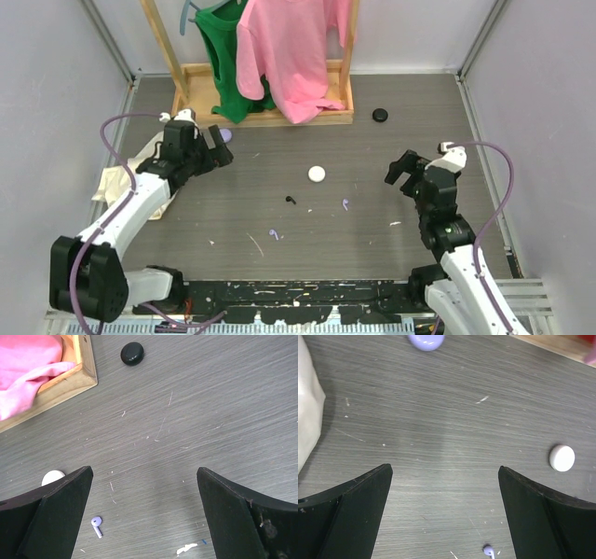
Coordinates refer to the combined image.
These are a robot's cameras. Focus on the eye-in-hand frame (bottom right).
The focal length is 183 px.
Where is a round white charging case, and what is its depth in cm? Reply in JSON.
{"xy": [562, 458], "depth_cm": 32.9}
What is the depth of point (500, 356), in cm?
28.2
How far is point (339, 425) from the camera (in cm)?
22.0
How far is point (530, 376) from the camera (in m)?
0.306
